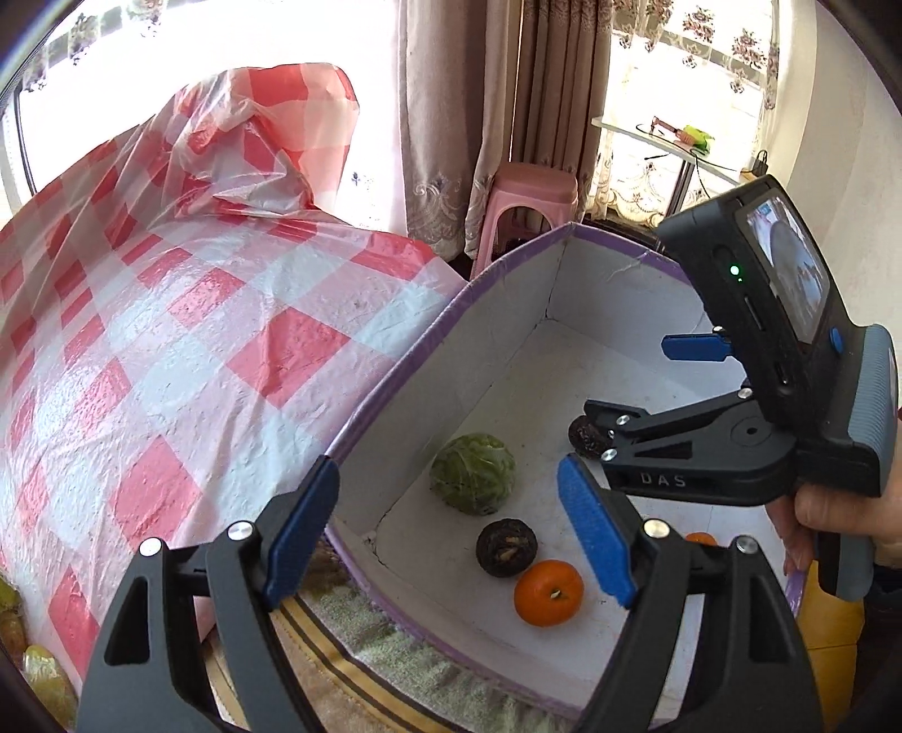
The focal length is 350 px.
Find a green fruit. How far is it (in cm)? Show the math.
Position in the image: (471, 474)
Edges: (443, 447), (506, 499)
Size in pixels = sqrt((506 - 443)^2 + (499 - 447)^2) = 82 px
Physical size ≈ 5.6 cm
Distance from the camera = focal length * physical size / size in pixels = 350 * 5.6 / 82 = 23.9 cm
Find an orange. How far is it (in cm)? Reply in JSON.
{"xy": [549, 588], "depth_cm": 16.6}
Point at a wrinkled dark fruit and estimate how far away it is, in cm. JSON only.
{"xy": [505, 546], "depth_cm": 19.4}
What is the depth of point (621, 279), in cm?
28.9
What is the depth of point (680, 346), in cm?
19.7
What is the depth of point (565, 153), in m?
1.157
